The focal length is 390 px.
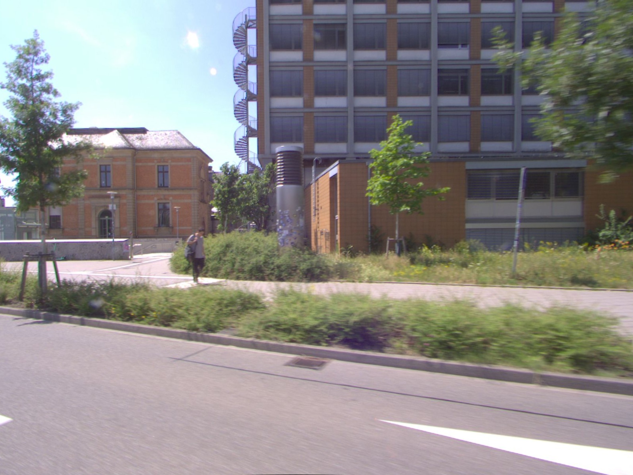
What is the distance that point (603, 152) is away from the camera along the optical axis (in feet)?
16.4

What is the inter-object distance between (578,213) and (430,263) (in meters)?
11.7

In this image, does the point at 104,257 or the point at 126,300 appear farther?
the point at 104,257

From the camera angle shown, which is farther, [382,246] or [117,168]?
[117,168]

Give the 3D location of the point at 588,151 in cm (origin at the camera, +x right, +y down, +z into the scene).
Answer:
(371, -113, 557)

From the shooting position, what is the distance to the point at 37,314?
7747mm

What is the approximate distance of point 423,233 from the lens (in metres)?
20.0

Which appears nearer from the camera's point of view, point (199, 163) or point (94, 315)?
point (94, 315)

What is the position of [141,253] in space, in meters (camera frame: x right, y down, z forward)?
(-14.22, 1.23, 30.75)

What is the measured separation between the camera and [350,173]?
20019 millimetres

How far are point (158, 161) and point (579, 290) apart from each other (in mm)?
41985

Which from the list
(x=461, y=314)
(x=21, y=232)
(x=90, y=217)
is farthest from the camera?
(x=90, y=217)

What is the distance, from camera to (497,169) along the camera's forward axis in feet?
66.0

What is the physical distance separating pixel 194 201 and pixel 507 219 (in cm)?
3258

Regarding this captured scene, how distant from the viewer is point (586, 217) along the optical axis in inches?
794

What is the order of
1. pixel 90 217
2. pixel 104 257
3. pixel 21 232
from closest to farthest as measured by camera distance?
pixel 104 257, pixel 21 232, pixel 90 217

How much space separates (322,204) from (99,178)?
29.9 m

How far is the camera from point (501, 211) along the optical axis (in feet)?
66.7

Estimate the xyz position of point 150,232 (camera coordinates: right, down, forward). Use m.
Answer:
(-18.71, -0.49, 42.71)

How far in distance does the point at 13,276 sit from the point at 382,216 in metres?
15.4

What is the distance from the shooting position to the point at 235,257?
13.4 meters

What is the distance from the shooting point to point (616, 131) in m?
5.43

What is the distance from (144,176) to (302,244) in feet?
117
